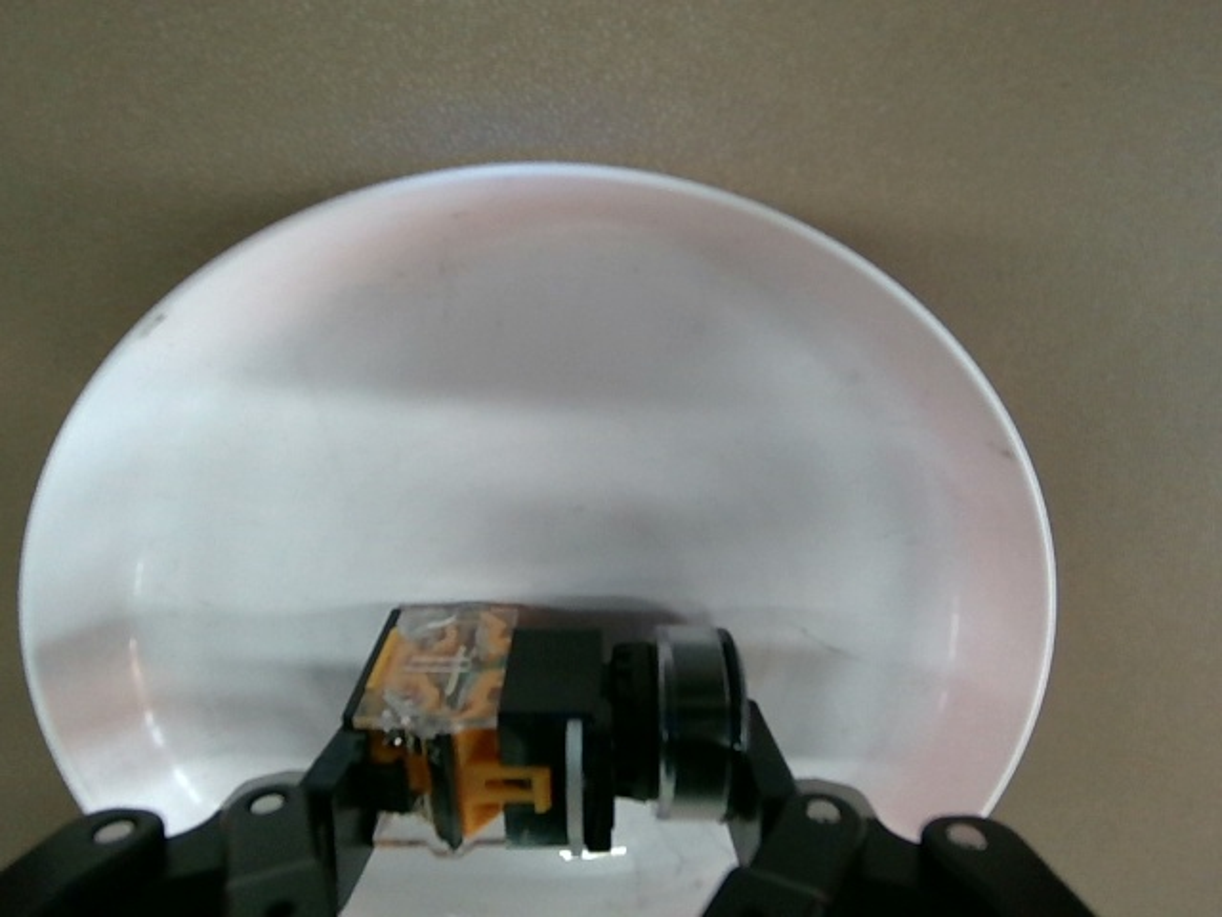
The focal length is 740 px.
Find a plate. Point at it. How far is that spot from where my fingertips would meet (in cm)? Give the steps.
Where the fingertips would meet: pixel (566, 730), depth ~ 16.4 cm
Plate: pixel (613, 396), depth ~ 13.4 cm
Forward = object depth - fingertip depth = 13.4 - 16.4 = -3.0 cm
Right of the fingertips ~ 1.0 cm
Down from the fingertips ~ -7.1 cm
Distance = sqrt(forward**2 + right**2 + down**2) = sqrt((-3.0)**2 + 1.0**2 + (-7.1)**2) = 7.8 cm
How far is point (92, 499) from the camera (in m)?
0.121
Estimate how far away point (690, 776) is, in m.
0.124
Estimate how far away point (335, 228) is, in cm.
11.0
